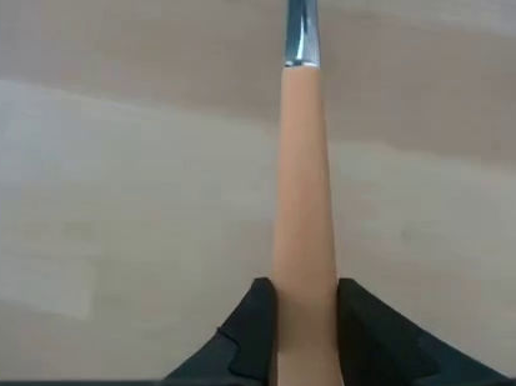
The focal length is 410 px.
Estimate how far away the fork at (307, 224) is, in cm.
10.6
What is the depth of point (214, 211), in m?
0.155
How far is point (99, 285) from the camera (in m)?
0.161
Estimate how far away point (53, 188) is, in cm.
16.1
